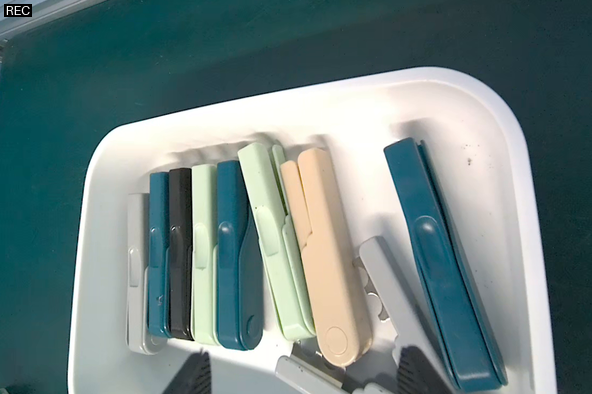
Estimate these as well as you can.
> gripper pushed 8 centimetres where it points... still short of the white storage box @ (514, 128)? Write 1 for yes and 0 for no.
1
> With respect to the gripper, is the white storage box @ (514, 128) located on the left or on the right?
Right.
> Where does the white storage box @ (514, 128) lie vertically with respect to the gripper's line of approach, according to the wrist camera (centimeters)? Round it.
3 centimetres up.
